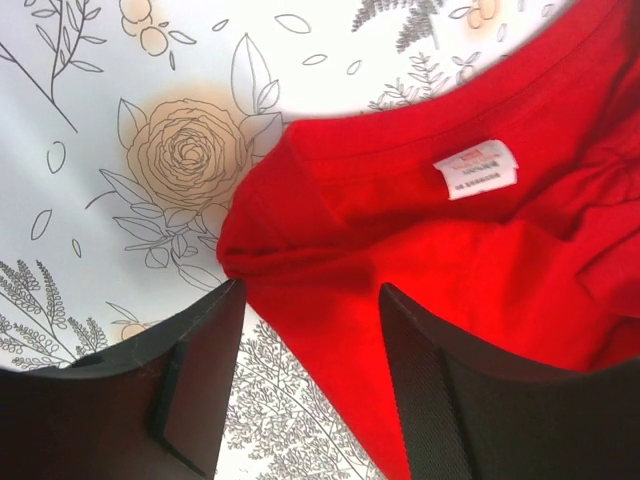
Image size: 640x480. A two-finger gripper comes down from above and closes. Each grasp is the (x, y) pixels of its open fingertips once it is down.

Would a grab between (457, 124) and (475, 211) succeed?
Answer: Yes

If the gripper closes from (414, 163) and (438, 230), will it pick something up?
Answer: No

